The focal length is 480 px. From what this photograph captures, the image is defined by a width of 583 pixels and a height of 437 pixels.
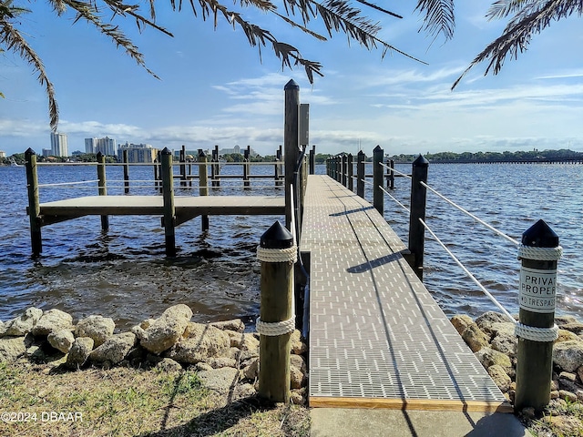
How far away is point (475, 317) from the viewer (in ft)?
23.6

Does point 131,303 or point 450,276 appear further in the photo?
point 450,276

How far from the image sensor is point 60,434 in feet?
8.87

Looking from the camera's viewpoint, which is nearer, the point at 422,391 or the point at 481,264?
the point at 422,391

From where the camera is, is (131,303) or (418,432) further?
(131,303)

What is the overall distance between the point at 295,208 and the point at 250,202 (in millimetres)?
4052

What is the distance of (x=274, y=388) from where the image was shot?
9.45 ft

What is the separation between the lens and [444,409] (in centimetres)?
270

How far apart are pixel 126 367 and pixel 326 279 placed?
2.14 m

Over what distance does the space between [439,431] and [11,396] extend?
9.17 ft

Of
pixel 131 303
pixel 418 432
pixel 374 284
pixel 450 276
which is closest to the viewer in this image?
pixel 418 432

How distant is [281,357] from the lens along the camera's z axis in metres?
2.85

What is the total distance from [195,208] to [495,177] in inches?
2402

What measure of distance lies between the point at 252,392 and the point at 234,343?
1.74 metres

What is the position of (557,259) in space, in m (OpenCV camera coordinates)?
(1.42, 0.22, 2.55)

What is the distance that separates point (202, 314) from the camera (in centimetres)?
721

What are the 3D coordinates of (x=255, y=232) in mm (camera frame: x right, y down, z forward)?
(-1177, 462, 15547)

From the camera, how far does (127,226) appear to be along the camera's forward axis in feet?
55.4

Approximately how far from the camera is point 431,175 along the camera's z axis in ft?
262

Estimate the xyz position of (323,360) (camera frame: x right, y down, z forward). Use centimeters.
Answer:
(22, 98, 328)

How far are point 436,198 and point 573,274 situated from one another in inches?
753

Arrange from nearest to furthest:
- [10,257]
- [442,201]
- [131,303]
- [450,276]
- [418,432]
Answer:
[418,432], [131,303], [450,276], [10,257], [442,201]

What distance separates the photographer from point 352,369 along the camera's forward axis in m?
3.13
